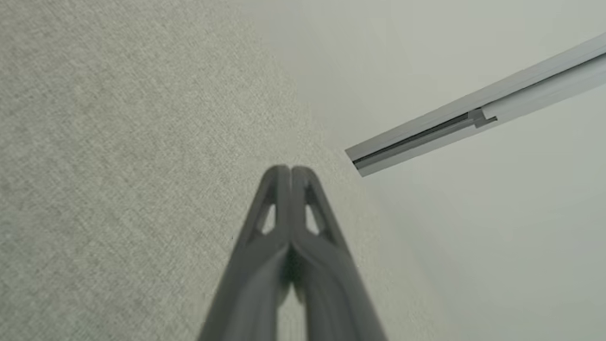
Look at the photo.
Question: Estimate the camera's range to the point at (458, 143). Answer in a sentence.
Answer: It's 74.9 cm away.

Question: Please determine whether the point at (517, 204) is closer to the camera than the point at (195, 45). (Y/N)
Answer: N.

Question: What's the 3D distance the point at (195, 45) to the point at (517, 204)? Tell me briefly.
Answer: Close to 70.3 cm.

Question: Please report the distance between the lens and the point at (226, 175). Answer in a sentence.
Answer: The camera is 24.6 cm from the point at (226, 175).

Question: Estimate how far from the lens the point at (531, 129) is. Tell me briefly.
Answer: Maybe 70.6 cm.

